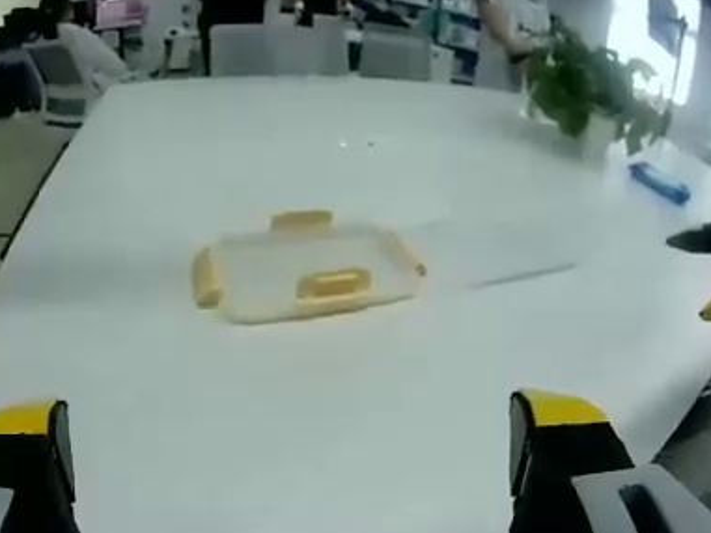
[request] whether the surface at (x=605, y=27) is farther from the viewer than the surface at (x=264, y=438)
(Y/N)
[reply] Y
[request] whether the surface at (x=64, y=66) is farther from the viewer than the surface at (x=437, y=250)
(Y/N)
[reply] Y
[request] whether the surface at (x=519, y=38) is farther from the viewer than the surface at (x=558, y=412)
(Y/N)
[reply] Y
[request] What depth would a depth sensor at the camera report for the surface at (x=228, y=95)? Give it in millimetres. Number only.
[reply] 819
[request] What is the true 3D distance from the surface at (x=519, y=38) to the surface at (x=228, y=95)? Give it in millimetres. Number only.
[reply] 1213
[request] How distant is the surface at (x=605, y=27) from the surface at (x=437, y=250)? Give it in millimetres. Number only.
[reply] 6043
